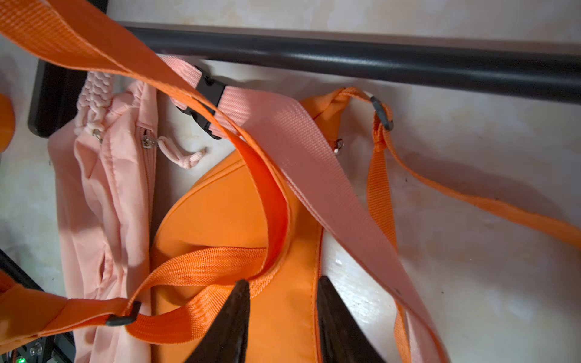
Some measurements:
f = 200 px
Let me know the depth of point [52, 150]. 0.212 m
How far do you reckon point [385, 145] is from point [102, 243]? 0.277 m
Checking: how far is point [178, 53] from my camera right now? 0.188 m
What's the distance to point [492, 111] from the camera position? 0.123 m
